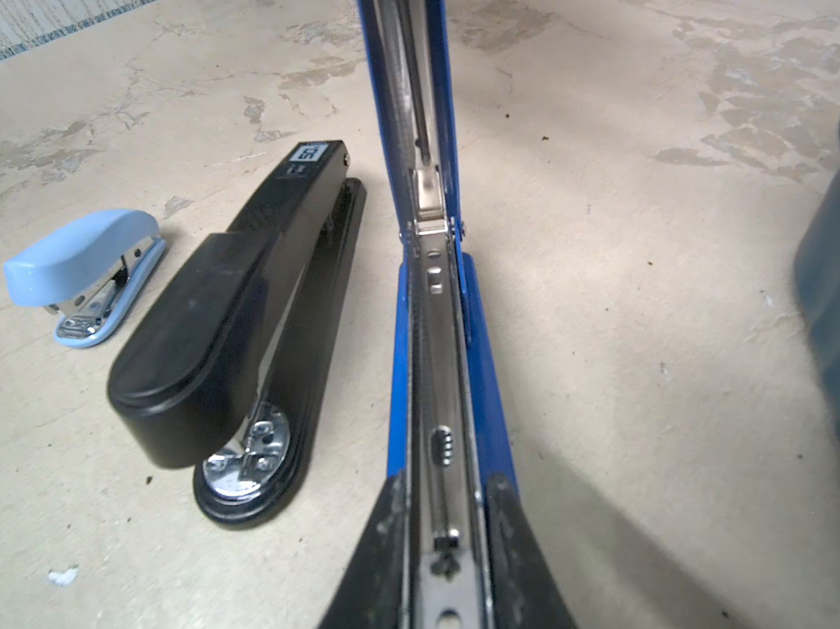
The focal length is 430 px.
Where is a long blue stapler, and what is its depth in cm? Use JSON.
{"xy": [80, 276], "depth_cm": 17.8}
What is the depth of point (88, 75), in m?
0.380
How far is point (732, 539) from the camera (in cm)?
12.1
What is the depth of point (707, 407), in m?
0.145
